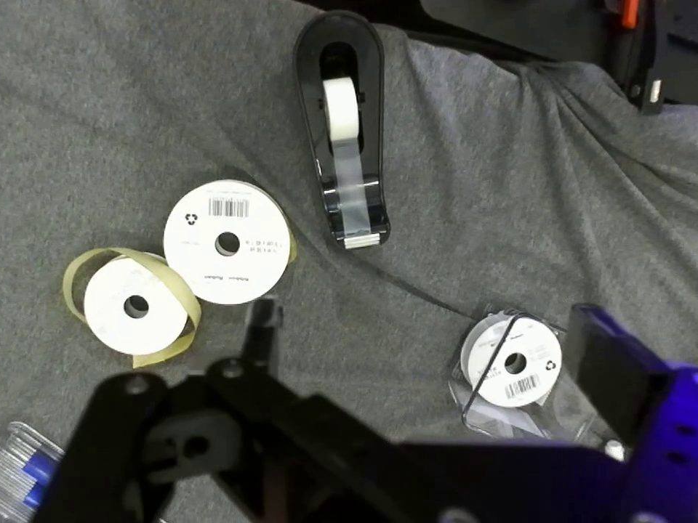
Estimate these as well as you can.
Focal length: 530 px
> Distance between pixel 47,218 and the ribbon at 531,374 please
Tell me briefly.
Roughly 431 mm in a straight line.
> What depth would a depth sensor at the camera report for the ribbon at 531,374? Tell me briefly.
That's 469 mm.
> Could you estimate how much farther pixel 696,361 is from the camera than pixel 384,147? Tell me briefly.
Just about 76 mm.
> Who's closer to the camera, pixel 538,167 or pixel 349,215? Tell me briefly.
Looks like pixel 349,215.
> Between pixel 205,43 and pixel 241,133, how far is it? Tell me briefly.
Approximately 73 mm.
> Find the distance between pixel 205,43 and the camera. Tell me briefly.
Close to 414 mm.
